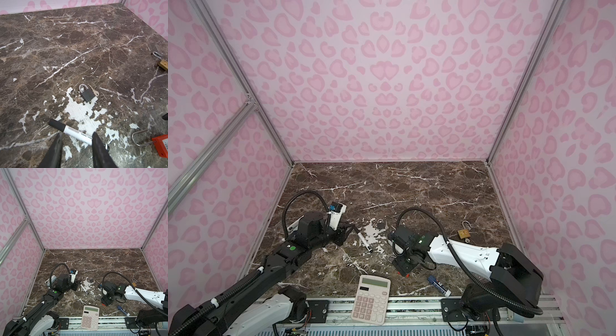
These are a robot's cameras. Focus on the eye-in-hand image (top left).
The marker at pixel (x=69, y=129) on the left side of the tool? Yes.
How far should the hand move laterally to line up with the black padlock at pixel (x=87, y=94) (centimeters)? 3.3 cm to the right.
